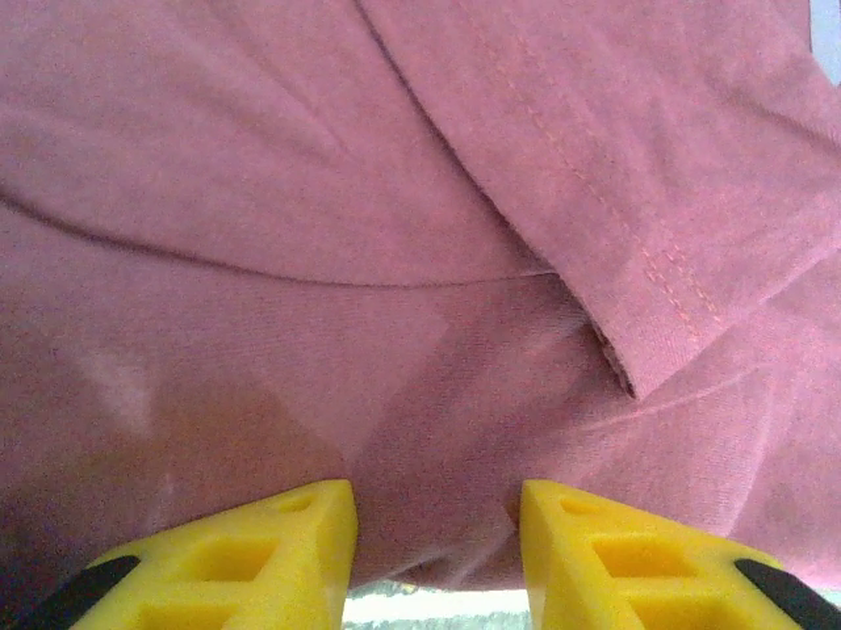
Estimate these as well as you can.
**Question:** Are my fingertips within 0.08 meters of the maroon cloth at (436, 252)?
**Answer:** Yes.

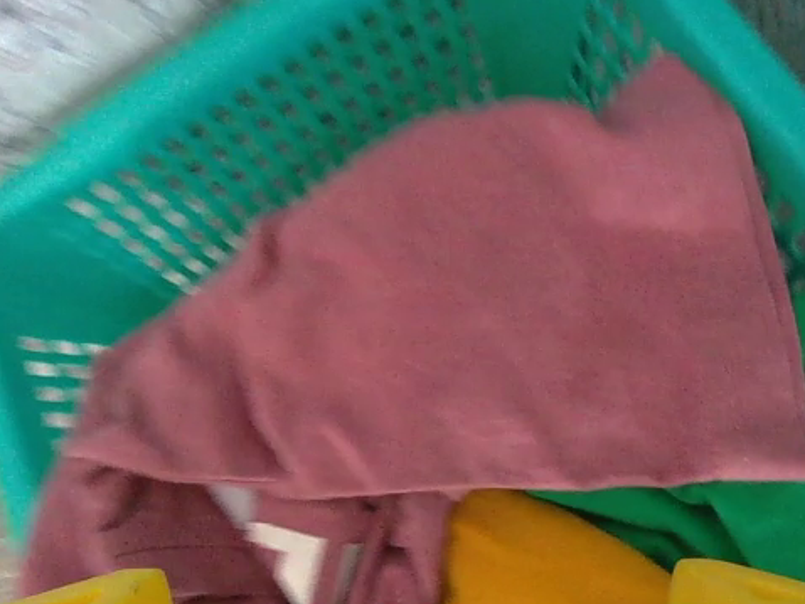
**Question:** Are my fingertips within 0.18 meters of the maroon cloth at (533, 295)?
**Answer:** Yes.

